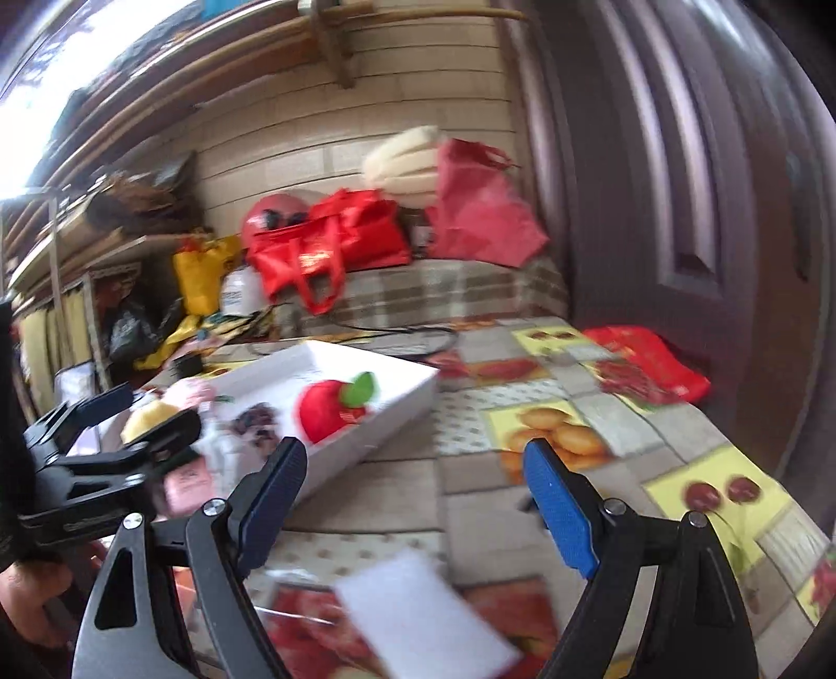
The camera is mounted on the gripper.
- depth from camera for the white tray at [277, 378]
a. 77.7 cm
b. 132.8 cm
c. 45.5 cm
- c.
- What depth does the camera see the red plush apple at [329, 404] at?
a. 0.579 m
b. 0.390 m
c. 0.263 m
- c.
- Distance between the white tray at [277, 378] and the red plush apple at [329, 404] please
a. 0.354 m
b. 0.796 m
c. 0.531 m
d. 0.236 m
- d.
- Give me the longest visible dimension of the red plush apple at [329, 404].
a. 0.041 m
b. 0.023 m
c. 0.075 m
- c.
